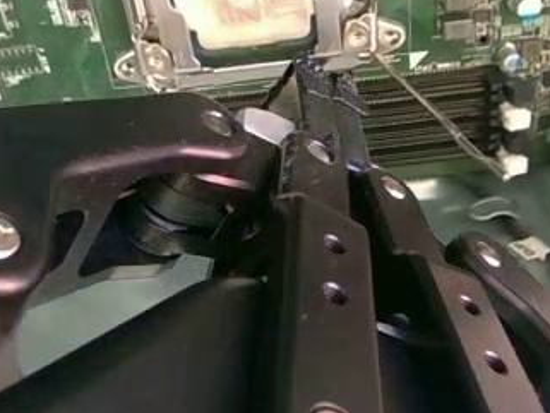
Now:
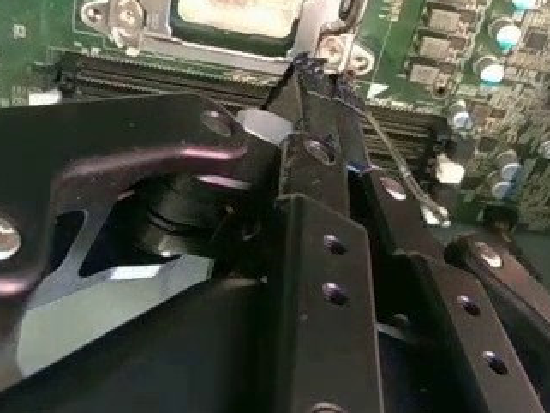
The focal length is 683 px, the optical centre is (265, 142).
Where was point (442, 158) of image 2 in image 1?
[505, 106]
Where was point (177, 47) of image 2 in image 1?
[210, 75]
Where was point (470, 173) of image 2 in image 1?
[542, 112]
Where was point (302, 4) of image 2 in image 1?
out of view
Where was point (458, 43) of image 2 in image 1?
out of view
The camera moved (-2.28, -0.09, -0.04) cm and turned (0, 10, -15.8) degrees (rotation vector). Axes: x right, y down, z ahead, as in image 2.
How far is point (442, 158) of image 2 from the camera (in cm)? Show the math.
In image 1: (505, 106)
Lens distortion: small
Without the rotation = (505, 106) rotated by (0, -10, 15.8) degrees = (380, 155)
Parallax in x = 380 - 442 = -62 px
Pixels from centre = 380 - 265 = 115 px
Depth = (focal length · move right - pixels from centre · move ahead) / parallax = (683 · (-2.28) - 115 · (-0.04)) / (-62) = (-1557.24 - (-4.6)) / (-62) = -1552.64 / (-62) = 25.0 cm
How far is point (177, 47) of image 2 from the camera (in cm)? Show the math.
In image 1: (210, 75)
Lens distortion: small
Without the rotation = (210, 75) rotated by (0, -10, 15.8) degrees = (110, 44)
Parallax in x = 110 - 177 = -67 px
Pixels from centre = 110 - 265 = -155 px
Depth = (focal length · move right - pixels from centre · move ahead) / parallax = (683 · (-2.28) - (-155) · (-0.04)) / (-67) = (-1557.24 - 6.2) / (-67) = -1563.44 / (-67) = 23.3 cm
